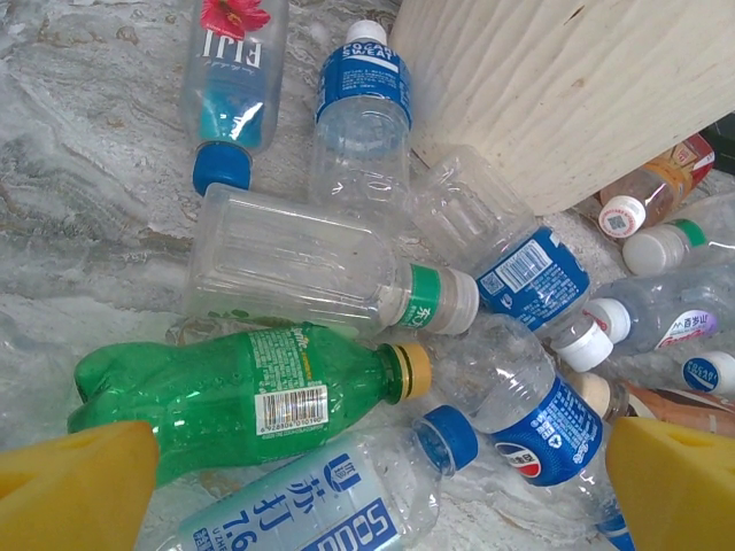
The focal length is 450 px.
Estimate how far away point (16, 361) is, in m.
0.212
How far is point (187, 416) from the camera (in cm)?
18.0
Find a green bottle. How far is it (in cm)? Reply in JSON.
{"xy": [258, 396], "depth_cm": 18.7}
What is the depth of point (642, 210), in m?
0.349
